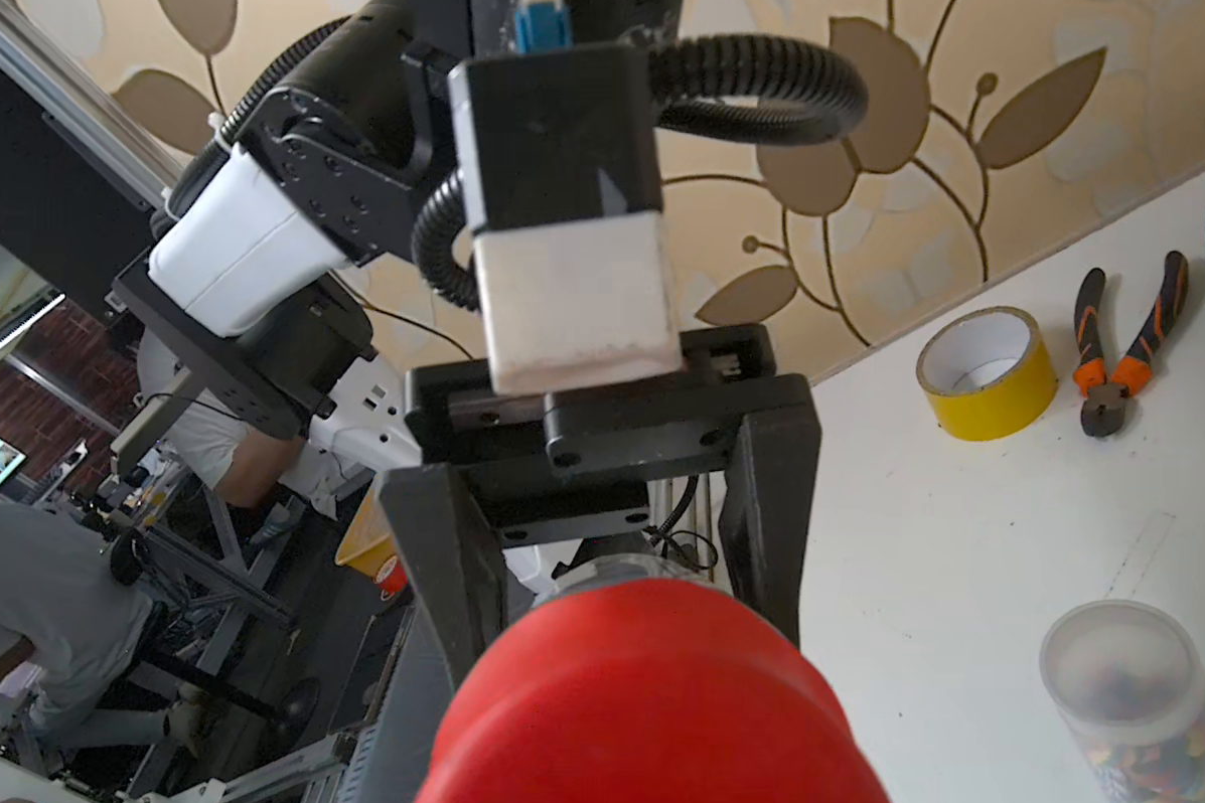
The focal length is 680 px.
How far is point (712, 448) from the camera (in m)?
0.180
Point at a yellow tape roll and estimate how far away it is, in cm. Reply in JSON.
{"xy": [964, 362], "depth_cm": 55.5}
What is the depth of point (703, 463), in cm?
18.8
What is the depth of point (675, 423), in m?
0.172
